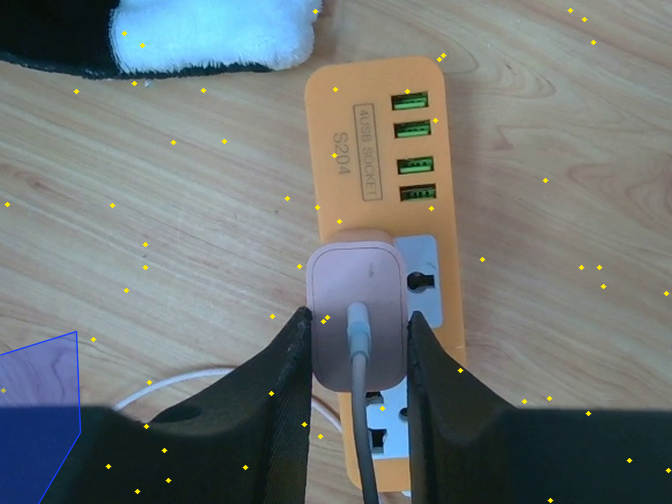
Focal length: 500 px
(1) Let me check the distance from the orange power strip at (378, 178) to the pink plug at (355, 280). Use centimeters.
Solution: 5.0cm.
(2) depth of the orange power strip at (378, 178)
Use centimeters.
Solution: 17.2cm.
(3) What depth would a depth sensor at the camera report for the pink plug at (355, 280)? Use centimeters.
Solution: 13.6cm.
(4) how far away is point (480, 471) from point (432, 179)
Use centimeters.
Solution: 13.7cm.
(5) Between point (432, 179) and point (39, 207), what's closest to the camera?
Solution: Point (432, 179).
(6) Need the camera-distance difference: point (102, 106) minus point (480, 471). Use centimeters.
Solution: 17.7cm.
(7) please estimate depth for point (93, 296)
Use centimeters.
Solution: 23.0cm.
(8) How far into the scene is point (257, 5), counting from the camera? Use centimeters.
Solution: 18.2cm.
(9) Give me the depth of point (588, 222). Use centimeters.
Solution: 19.2cm.
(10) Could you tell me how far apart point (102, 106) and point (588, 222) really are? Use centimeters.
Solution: 20.7cm.
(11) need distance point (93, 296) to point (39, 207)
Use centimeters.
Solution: 4.5cm.
